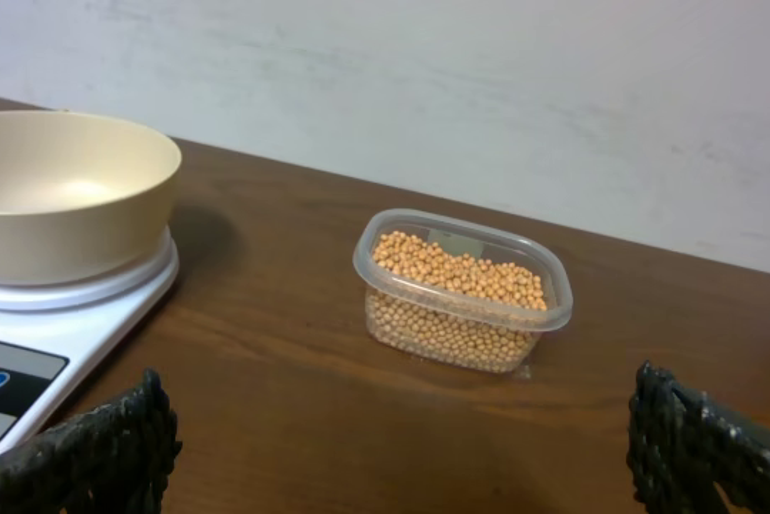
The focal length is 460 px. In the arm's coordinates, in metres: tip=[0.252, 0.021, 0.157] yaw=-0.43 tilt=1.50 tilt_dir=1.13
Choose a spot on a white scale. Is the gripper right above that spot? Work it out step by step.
White scale: pixel (29, 336)
Going straight down, the gripper lands: below the picture
Offset right in the picture ≈ -0.199 m
Offset up in the picture ≈ 0.146 m
Picture right, in the arm's axes = (cos(yaw), sin(yaw)) = (cos(-0.43), sin(-0.43)) = (0.909, -0.417)
Picture up, in the arm's axes = (-sin(yaw), cos(yaw)) = (0.417, 0.909)
Move = offset right × picture right + offset up × picture up = -0.199 × (0.909, -0.417) + 0.146 × (0.417, 0.909) = (-0.120, 0.216) m
New position = tip + move = (0.252, 0.021) + (-0.120, 0.216) = (0.132, 0.237) m
Length of the move = √((-0.120)² + 0.216²) = 0.247 m
Lined up (within 0.02 m)? 0.247 ≥ 0.02, so no
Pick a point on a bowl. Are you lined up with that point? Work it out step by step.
Bowl: pixel (60, 177)
Going straight down, the gripper lands: below the picture
Offset right in the picture ≈ -0.254 m
Offset up in the picture ≈ 0.276 m
Picture right, in the arm's axes = (cos(yaw), sin(yaw)) = (cos(-0.43), sin(-0.43)) = (0.909, -0.417)
Picture up, in the arm's axes = (-sin(yaw), cos(yaw)) = (0.417, 0.909)
Move = offset right × picture right + offset up × picture up = -0.254 × (0.909, -0.417) + 0.276 × (0.417, 0.909) = (-0.116, 0.357) m
New position = tip + move = (0.252, 0.021) + (-0.116, 0.357) = (0.136, 0.378) m
Length of the move = √((-0.116)² + 0.357²) = 0.375 m
Lined up (within 0.02 m)? 0.375 ≥ 0.02, so no
